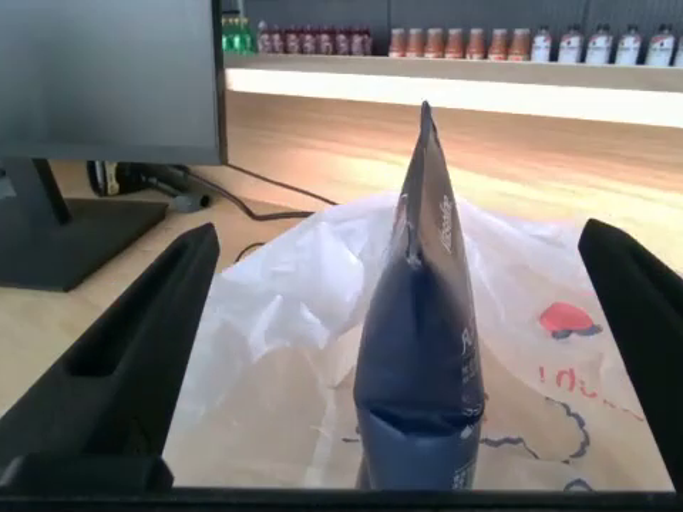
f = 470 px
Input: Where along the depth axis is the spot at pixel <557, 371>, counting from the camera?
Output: 25.7 cm.
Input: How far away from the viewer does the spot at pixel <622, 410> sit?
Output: Roughly 23.1 cm from the viewpoint.
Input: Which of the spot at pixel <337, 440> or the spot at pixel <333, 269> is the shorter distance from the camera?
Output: The spot at pixel <333, 269> is closest.
